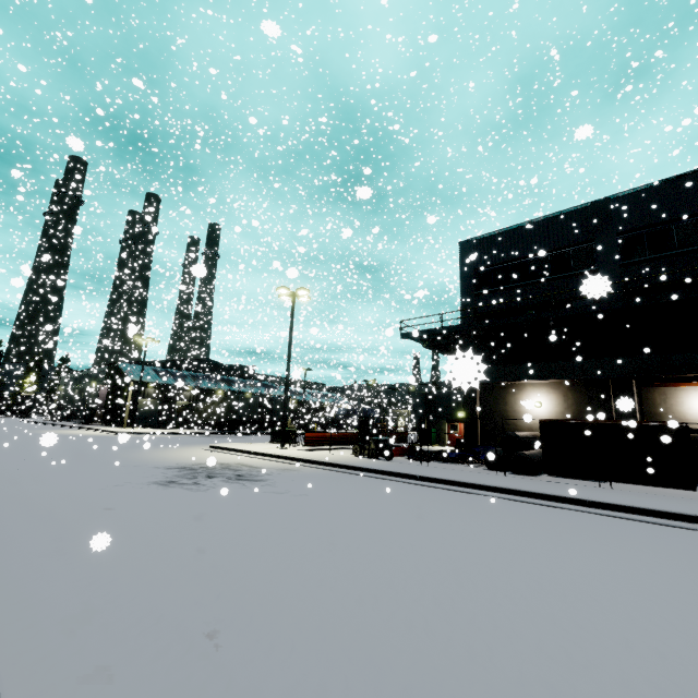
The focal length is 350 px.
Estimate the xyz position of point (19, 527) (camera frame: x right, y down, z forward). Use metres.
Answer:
(-5.72, 3.09, 6.05)

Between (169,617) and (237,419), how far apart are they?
3757 centimetres

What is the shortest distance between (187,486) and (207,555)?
5630 millimetres

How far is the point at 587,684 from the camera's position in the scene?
2.82 metres

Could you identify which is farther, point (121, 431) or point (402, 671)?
point (121, 431)

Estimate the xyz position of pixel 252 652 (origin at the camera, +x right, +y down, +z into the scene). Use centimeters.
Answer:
(-85, 266, 306)

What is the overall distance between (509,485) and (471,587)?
7113mm

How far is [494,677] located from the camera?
2.87m

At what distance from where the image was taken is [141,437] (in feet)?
96.0

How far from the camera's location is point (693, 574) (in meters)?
5.21

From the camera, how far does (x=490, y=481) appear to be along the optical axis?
11586 millimetres

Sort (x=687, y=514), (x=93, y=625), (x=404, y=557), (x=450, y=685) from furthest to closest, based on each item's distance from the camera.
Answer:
(x=687, y=514)
(x=404, y=557)
(x=93, y=625)
(x=450, y=685)

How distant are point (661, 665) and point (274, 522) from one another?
5.74m

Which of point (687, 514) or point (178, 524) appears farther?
point (687, 514)

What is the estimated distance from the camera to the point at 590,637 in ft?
11.4

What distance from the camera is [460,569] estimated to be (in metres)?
5.00

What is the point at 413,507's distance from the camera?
28.4ft

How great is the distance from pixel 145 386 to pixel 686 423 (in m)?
52.1

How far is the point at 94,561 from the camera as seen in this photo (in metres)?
4.81

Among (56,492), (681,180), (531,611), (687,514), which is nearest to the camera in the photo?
(531,611)

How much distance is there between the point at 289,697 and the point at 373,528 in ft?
14.5

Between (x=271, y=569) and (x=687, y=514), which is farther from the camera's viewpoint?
(x=687, y=514)

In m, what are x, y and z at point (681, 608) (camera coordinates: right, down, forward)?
(3.96, 3.09, 4.16)
